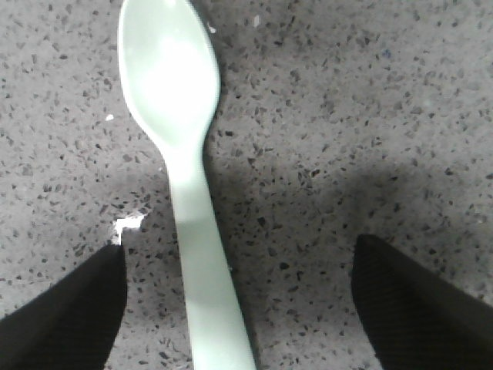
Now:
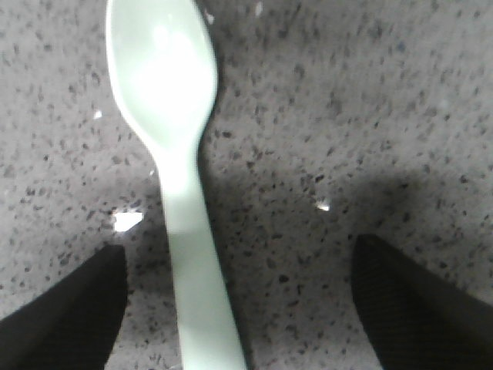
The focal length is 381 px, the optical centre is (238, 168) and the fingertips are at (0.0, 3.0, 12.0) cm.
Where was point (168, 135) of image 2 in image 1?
[175, 134]
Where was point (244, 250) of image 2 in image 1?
[247, 240]
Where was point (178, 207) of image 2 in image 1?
[185, 200]
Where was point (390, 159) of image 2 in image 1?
[380, 154]
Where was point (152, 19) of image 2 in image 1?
[160, 31]
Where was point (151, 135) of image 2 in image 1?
[159, 134]
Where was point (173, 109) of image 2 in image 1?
[180, 111]
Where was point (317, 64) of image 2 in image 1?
[311, 69]
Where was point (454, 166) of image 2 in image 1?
[440, 160]
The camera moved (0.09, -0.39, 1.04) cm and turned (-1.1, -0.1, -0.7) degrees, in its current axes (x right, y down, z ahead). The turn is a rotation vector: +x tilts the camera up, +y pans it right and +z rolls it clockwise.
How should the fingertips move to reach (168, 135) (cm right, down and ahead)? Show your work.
Same point in image 1: (175, 134)
Lens distortion: small
Without the rotation = (175, 134) rotated by (1.1, 0.1, 0.7) degrees = (176, 126)
Disparity in y = 126 - 135 = -9 px, too small to triangulate
Depth ≈ 11.7 cm
Right of the camera = (x - centre x) × depth / focal length = (168 - 238) × 11.7 / 381 = -2.1 cm
Down from the camera = (y - centre y) × depth / focal length = (135 - 168) × 11.7 / 381 = -1.0 cm
From the fingertips = (right, down, depth) - fingertips = (-2.1, -1.0, 11.7) - (0.0, 3.0, 12.0) = (-2.1, -4.0, -0.3) cm
Would closing now pinch that exact spot? no
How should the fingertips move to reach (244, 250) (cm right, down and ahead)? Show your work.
Same point in image 1: (247, 240)
Lens distortion: small
Without the rotation = (247, 240) rotated by (1.1, 0.1, 0.7) degrees = (247, 233)
Disparity in y = 233 - 250 = -17 px
Pixels from centre = 233 - 168 = 65 px
Depth = (focal length × move down - pixels from centre × move ahead) / disparity = (381 × (-0.39) - 65 × 1.04) / (-17) = (-148.59 - 67.6) / (-17) = -216.19 / (-17) = 12.7 cm
Right of the camera = (x - centre x) × depth / focal length = (244 - 238) × 12.7 / 381 = 0.2 cm
Down from the camera = (y - centre y) × depth / focal length = (250 - 168) × 12.7 / 381 = 2.7 cm
From the fingertips = (right, down, depth) - fingertips = (0.2, 2.7, 12.7) - (0.0, 3.0, 12.0) = (0.2, -0.3, 0.7) cm
Would closing now pinch that exact spot? maybe
